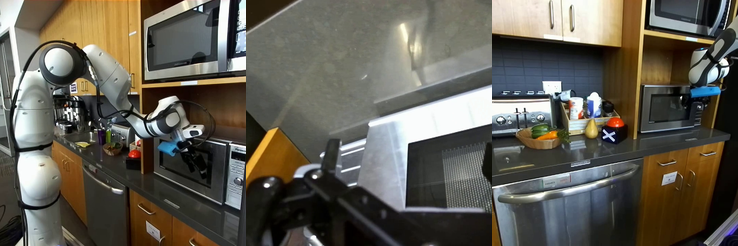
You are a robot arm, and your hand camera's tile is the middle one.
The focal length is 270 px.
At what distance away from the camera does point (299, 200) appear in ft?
0.359

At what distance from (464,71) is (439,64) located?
26 mm

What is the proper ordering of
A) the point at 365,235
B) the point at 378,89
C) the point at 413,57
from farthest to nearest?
1. the point at 378,89
2. the point at 413,57
3. the point at 365,235

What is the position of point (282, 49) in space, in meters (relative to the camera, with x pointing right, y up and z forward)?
(-0.096, 0.082, 0.295)

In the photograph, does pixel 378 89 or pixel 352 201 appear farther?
pixel 378 89

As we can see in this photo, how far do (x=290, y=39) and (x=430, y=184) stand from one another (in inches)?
8.12

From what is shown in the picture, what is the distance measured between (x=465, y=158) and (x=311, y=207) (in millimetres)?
149

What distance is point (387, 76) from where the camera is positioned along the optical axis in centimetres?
29.4

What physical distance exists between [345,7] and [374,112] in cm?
12.6

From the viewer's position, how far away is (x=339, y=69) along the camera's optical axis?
29.8cm

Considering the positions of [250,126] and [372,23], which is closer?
[372,23]

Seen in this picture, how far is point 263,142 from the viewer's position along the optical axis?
368 mm

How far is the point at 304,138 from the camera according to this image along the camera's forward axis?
379 millimetres

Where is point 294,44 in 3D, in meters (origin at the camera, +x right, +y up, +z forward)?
(-0.081, 0.085, 0.289)

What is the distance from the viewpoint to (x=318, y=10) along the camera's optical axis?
0.261 meters

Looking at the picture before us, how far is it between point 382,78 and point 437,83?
0.197 ft

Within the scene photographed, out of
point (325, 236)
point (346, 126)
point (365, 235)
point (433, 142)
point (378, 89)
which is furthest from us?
point (346, 126)

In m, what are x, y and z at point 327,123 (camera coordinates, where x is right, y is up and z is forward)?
(-0.055, 0.000, 0.353)

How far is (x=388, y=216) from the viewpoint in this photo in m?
0.084

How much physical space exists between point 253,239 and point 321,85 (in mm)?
252

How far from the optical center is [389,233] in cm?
7.6

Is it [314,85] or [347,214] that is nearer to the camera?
[347,214]

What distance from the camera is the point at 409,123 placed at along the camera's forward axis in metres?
0.278
